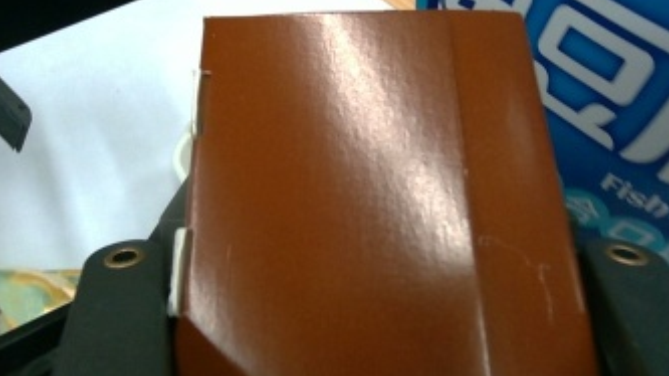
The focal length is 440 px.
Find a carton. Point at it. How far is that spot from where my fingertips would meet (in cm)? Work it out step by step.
Where the fingertips would meet: pixel (358, 192), depth ≈ 11.2 cm
Carton: pixel (372, 218), depth ≈ 7.3 cm
Forward = object depth - fingertip depth = 7.3 - 11.2 = -3.9 cm
Right of the fingertips ≈ -0.1 cm
Down from the fingertips ≈ 0.2 cm
Total distance = √(forward² + right² + down²) = √((-3.9)² + (-0.1)² + 0.2²) = 3.9 cm
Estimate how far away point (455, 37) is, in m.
0.088
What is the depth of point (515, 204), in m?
0.075
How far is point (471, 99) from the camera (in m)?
0.083
